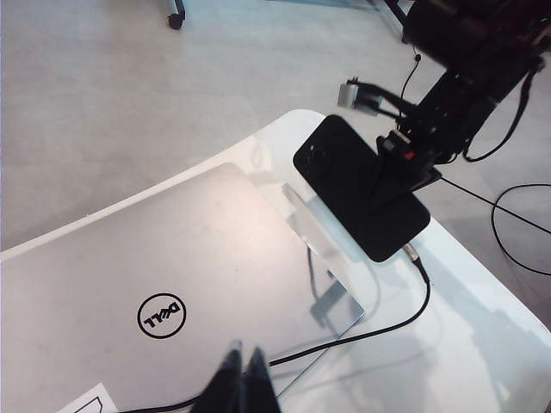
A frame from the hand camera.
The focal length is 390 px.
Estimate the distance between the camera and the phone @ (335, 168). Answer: 0.4 m
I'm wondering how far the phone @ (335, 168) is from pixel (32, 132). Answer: 1.2 m
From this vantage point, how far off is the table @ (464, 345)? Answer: 0.4 m
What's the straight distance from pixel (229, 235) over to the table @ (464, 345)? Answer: 0.3 m
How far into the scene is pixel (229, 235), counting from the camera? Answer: 0.4 m
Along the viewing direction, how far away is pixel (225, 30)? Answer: 1.8 m
